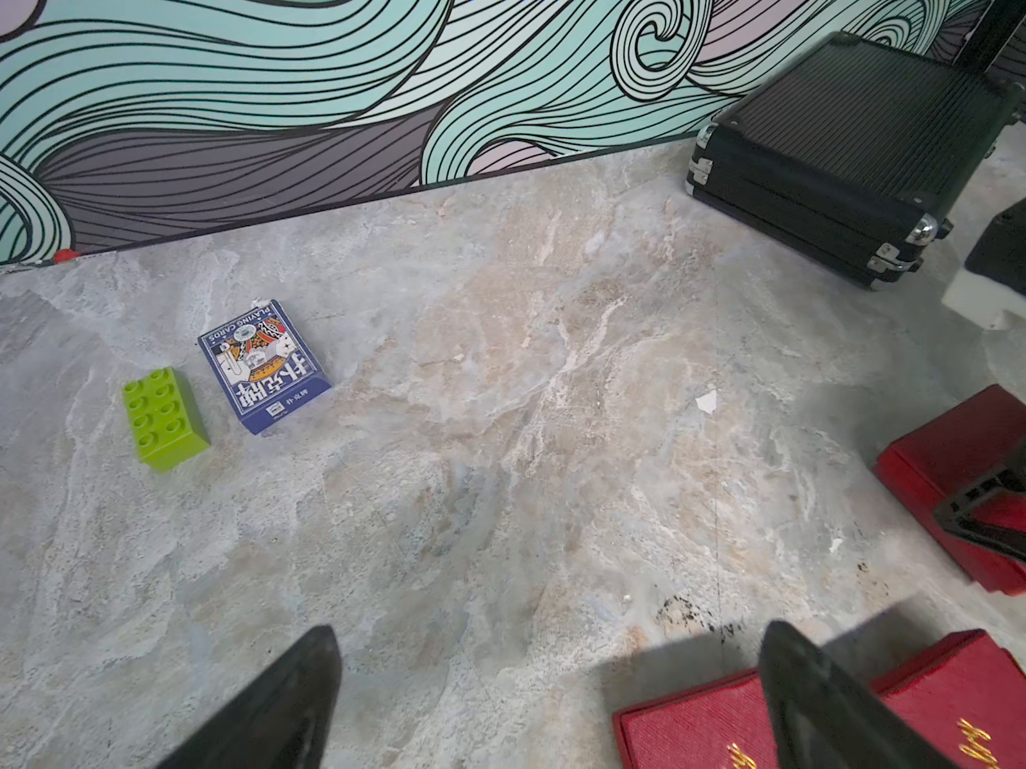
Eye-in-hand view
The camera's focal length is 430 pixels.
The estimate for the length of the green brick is 6.8 cm.
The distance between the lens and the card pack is 30.9 cm.
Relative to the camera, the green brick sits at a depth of 28.8 cm.
